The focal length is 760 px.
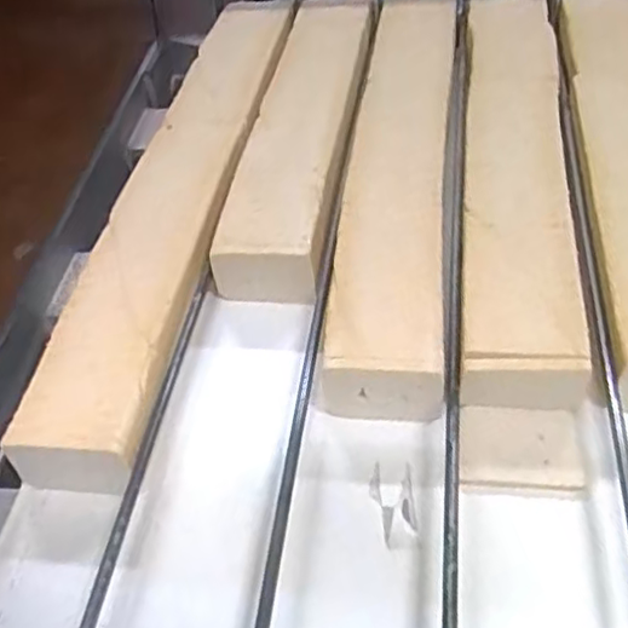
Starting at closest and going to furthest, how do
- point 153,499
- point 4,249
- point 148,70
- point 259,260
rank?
point 153,499 → point 259,260 → point 148,70 → point 4,249

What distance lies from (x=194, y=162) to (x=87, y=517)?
0.287 meters

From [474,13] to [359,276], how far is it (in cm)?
34.4

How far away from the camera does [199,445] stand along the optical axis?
50.4 centimetres

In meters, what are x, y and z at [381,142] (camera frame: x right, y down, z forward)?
(0.054, -0.137, 0.609)

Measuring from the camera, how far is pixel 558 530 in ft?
1.446

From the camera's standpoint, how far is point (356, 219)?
557 mm

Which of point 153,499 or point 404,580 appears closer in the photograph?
point 404,580

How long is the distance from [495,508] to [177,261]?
0.270 metres

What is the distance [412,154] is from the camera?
0.588 metres

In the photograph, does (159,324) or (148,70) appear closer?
(159,324)

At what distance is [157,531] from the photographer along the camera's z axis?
18.15 inches

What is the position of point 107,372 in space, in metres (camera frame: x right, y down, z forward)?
(-0.131, 0.037, 0.477)

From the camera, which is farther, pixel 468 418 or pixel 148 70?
pixel 148 70

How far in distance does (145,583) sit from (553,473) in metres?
0.250

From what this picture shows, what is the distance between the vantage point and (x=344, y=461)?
0.481 m

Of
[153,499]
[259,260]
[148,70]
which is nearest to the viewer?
[153,499]

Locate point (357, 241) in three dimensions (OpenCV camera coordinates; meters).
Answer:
(0.031, -0.052, 0.543)

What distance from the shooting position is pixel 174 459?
0.495 m

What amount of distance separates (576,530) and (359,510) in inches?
4.94

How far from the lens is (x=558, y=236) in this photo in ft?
1.715

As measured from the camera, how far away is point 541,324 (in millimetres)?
474

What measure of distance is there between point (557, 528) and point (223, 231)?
0.306 m
